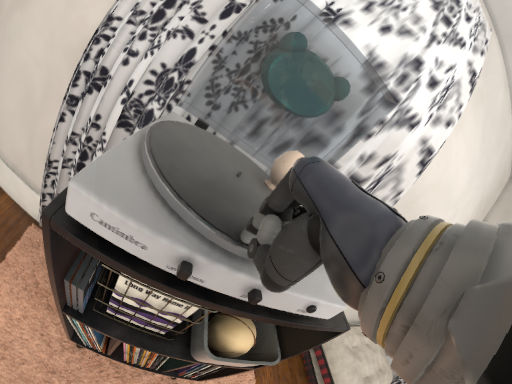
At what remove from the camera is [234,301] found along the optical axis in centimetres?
21.5

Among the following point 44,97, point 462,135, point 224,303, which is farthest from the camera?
point 462,135

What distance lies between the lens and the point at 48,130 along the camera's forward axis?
449 millimetres

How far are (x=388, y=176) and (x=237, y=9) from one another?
686 mm

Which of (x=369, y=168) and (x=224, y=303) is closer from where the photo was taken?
(x=224, y=303)

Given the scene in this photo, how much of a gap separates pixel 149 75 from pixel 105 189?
0.391 metres

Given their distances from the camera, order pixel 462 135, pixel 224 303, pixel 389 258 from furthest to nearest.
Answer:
1. pixel 462 135
2. pixel 224 303
3. pixel 389 258

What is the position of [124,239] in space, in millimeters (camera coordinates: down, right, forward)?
(39, -108, 142)

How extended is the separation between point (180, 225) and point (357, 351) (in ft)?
5.560

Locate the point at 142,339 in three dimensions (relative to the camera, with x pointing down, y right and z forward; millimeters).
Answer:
(306, -235, 301)

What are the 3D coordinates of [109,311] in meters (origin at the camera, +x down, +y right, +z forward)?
(0.239, -0.294, 0.287)

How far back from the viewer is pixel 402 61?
15.75 inches

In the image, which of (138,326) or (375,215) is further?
(138,326)

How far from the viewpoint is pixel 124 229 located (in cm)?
13.7

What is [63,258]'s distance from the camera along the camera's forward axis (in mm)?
184

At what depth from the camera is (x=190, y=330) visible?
1.297 ft

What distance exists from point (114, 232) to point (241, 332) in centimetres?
33.9

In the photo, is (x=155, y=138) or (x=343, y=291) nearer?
(x=343, y=291)

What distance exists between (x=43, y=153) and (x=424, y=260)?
3.295ft

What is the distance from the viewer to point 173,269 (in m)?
0.162

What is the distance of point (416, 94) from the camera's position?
46.7cm

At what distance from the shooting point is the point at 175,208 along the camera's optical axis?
0.571ft

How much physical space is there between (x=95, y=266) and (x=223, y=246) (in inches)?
10.18
